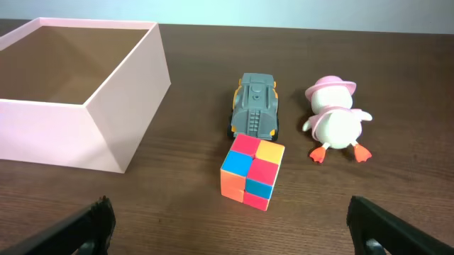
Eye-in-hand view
<question>Sweeping sideways from the photo's centre, which direction gets you to the white duck toy before you hit the edge, right or left?
1. left 2. right</question>
<answer>2</answer>
<question>If both were the same real size, which would look smaller in the photo: the pink hat or the multicoloured cube at (250,169)?
1. the multicoloured cube 2. the pink hat</question>
<answer>2</answer>
<question>Drag the white duck toy horizontally toward the nearest side edge of the frame. Which of its sides is at the front, left or right?
1. left 2. right</question>
<answer>2</answer>
<question>Reading the image line by line, starting at the top like a page of text, which of the pink hat or the white duck toy comes later?
1. the white duck toy 2. the pink hat</question>
<answer>1</answer>
<question>If the multicoloured cube at (250,169) and the pink hat swapped places, which way would the pink hat have to move across the image, right or left?
1. right 2. left</question>
<answer>2</answer>
<question>Does the pink hat fall short of being as close to the camera as the multicoloured cube at (250,169)?
1. yes 2. no</question>
<answer>1</answer>
